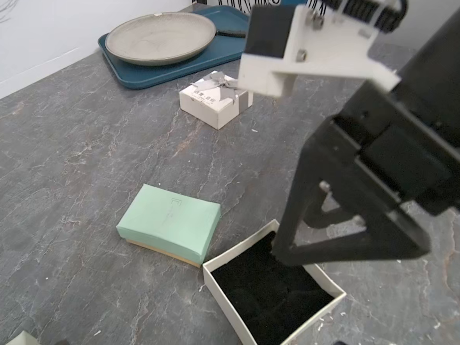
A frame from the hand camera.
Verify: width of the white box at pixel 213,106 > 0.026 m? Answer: yes
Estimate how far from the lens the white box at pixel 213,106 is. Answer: 34.1 cm
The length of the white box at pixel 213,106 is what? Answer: 8.9 cm
